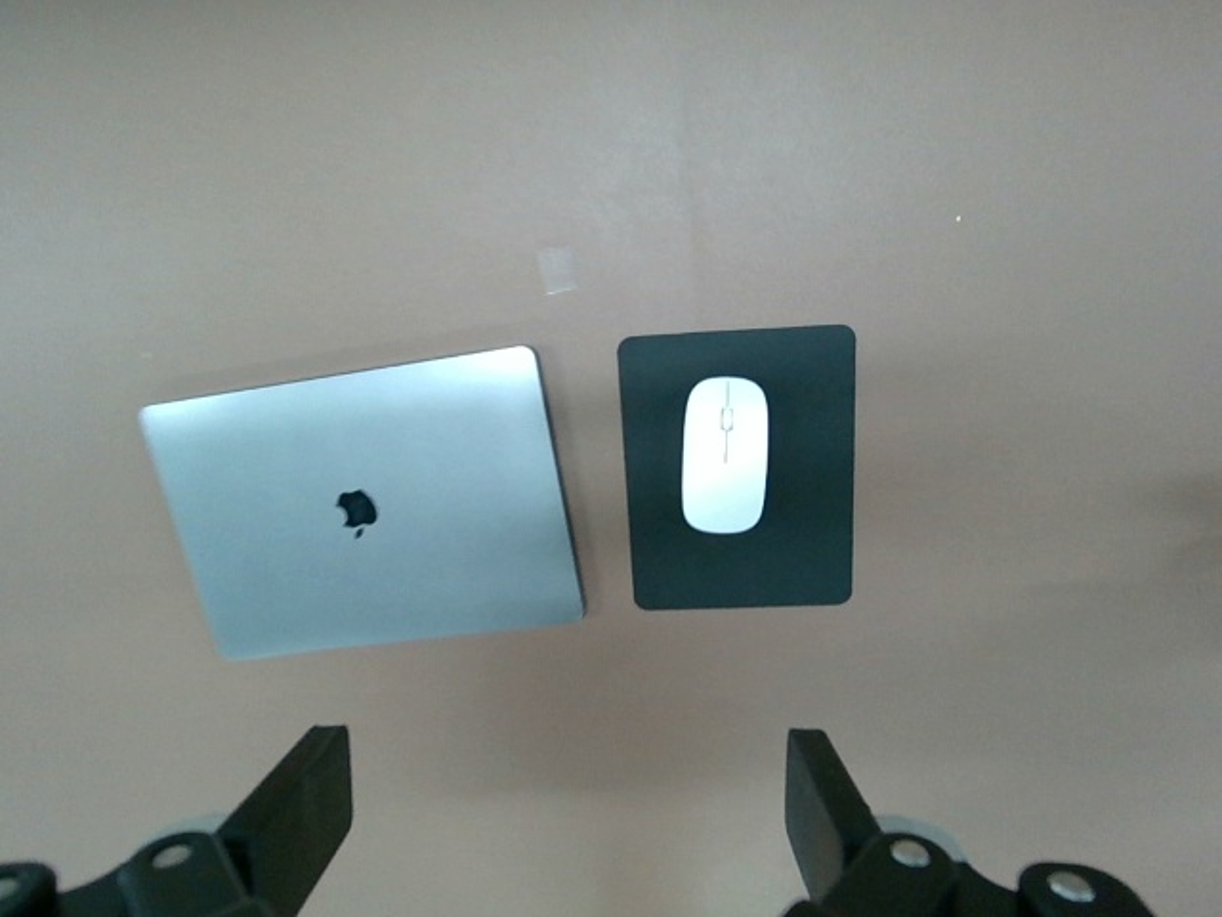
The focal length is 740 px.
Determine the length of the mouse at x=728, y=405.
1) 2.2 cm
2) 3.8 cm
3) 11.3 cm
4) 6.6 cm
3
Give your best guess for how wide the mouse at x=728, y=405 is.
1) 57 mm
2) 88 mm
1
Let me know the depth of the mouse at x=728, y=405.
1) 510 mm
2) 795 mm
1
